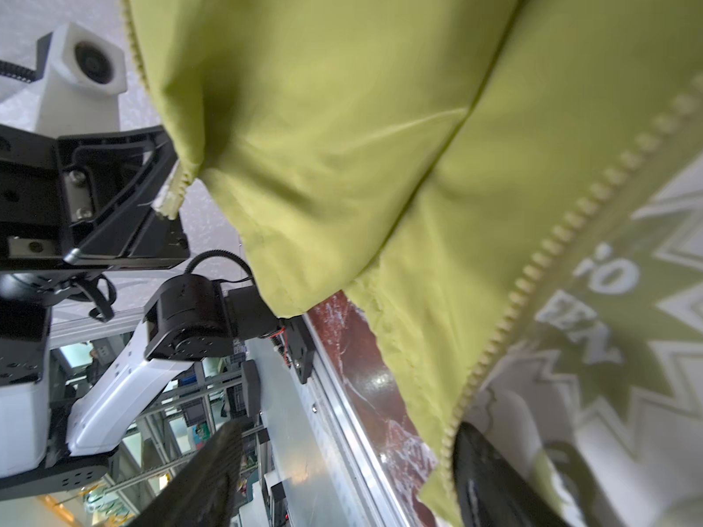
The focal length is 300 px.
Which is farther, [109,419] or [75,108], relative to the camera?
[109,419]

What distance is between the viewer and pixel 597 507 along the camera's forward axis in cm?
8.4

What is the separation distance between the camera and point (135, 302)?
0.647 metres

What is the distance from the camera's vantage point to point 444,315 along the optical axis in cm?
13.5

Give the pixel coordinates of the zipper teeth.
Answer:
[571, 229]

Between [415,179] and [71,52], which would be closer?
[415,179]

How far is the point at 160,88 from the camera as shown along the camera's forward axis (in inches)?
3.48

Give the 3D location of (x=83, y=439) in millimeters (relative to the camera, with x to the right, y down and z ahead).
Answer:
(-308, 190, 328)

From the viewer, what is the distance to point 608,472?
0.271 feet

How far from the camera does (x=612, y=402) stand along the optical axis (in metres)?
0.082

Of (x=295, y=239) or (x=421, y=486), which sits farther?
(x=421, y=486)

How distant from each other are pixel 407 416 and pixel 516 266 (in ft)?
0.404

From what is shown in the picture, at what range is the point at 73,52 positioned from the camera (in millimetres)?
175

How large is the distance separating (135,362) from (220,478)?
30.1 cm

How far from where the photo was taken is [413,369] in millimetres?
164

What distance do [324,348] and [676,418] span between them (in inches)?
9.84

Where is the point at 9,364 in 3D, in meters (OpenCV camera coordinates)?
(-0.262, 0.072, 0.216)

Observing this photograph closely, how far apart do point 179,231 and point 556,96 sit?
225mm
